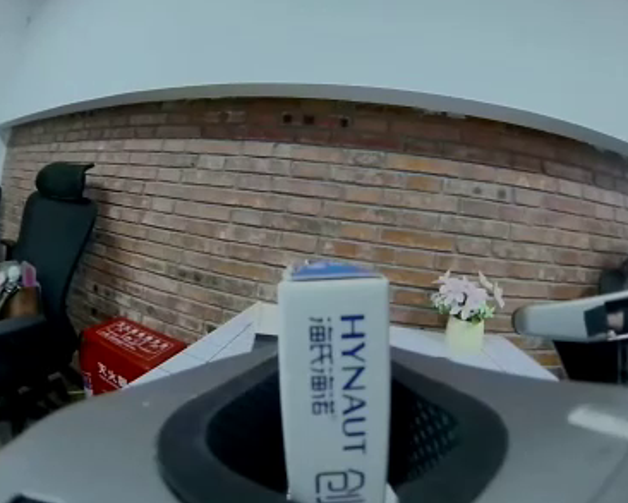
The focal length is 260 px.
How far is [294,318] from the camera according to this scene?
7.5 cm

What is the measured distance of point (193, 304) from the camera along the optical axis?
2.987 ft

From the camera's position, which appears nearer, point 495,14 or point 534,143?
point 495,14

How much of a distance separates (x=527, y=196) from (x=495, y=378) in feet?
2.992

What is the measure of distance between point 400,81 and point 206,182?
719mm

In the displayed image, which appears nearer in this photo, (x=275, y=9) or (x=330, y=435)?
(x=330, y=435)

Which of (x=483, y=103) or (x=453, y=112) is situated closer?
(x=483, y=103)

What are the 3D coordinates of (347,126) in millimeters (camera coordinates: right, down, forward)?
(109, -405, 772)

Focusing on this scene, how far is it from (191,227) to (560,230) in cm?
129.3

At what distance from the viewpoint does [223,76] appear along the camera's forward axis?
0.689m

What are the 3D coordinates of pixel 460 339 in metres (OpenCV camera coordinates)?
(0.386, 0.241, 0.629)

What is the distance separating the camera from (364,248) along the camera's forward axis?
791 mm

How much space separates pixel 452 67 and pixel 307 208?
1.993 feet

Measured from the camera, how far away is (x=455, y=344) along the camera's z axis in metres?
0.637

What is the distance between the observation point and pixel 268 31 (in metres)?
0.651

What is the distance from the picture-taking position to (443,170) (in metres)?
0.733

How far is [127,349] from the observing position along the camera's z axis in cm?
78.1

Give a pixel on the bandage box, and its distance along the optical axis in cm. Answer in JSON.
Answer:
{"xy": [337, 399], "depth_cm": 7.5}
